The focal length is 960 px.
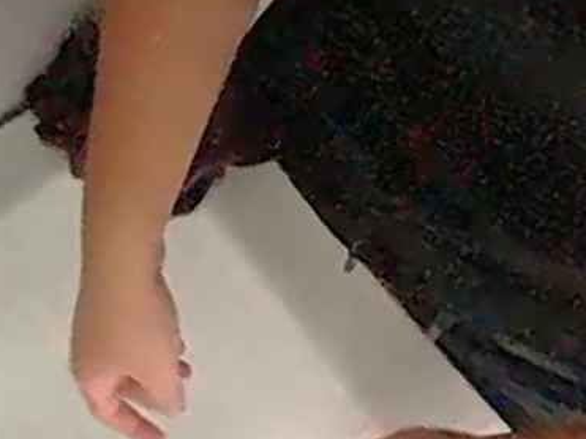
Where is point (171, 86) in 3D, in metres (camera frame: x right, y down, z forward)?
(-0.065, -0.071, 0.506)

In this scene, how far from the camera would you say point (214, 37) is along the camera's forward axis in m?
0.505

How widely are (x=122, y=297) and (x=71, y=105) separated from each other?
225mm

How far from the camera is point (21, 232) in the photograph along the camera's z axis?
722mm

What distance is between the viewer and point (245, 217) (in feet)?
2.373

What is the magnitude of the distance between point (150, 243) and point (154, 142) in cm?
6.0

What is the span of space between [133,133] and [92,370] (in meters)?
0.156

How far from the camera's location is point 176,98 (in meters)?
0.510

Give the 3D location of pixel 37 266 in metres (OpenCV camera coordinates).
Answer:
(-0.200, 0.036, 0.731)

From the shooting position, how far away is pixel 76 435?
74.2 centimetres

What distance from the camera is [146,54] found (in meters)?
0.496

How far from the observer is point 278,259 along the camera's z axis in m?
0.720

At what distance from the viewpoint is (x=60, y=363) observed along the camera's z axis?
29.26 inches

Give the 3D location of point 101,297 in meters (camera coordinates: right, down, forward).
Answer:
(-0.113, 0.046, 0.554)

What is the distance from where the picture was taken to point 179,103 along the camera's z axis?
513 mm
